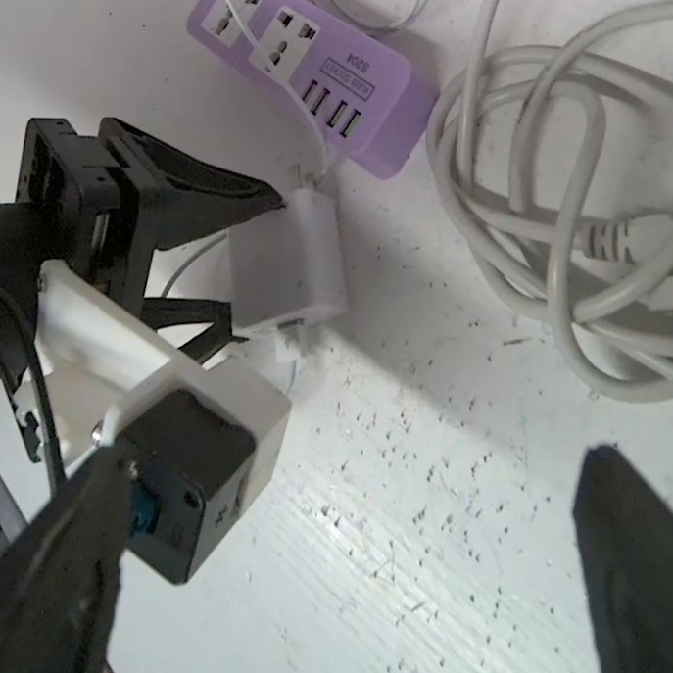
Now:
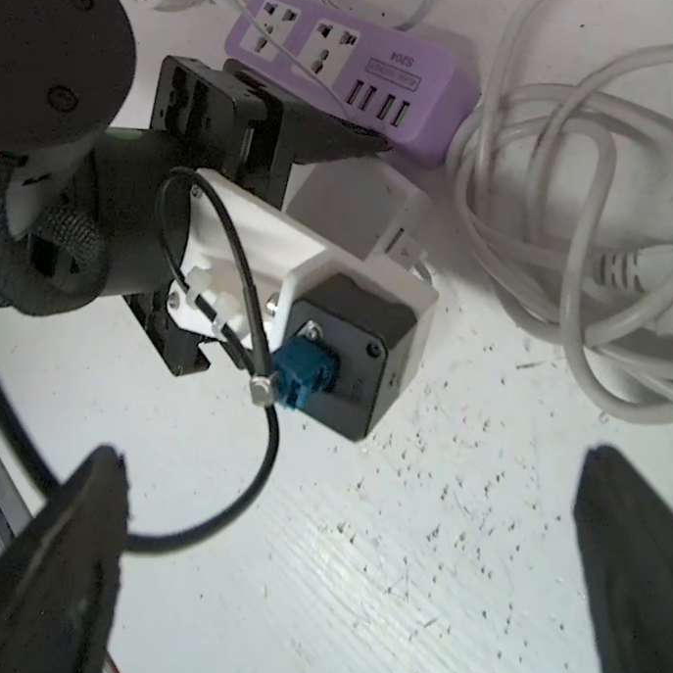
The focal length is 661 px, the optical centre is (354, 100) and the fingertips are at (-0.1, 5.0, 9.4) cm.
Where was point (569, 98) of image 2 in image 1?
[556, 60]
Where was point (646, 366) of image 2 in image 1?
[638, 342]
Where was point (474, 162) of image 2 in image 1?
[456, 132]
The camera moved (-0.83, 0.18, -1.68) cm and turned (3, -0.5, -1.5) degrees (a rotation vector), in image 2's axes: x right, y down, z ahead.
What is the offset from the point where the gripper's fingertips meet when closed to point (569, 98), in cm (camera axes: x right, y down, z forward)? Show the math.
Same point in image 1: (556, 60)
Lens distortion: small
Corrected for the turn = (556, 60) rotated by (-3, 0.5, 1.5) degrees = (563, 100)
Disparity in x = 563 - 569 = -6 px, too small to triangulate
Depth: about 29.1 cm
Right of the camera = (x - centre x) * depth / focal length = (569 - 354) * 29.1 / 661 = 9.5 cm
Down from the camera = (y - centre y) * depth / focal length = (98 - 100) * 29.1 / 661 = -0.1 cm
From the fingertips = (right, down, depth) - fingertips = (9.5, -0.1, 29.1) - (-0.1, 5.0, 9.4) = (9.6, -5.1, 19.7) cm
Between the fingers? no
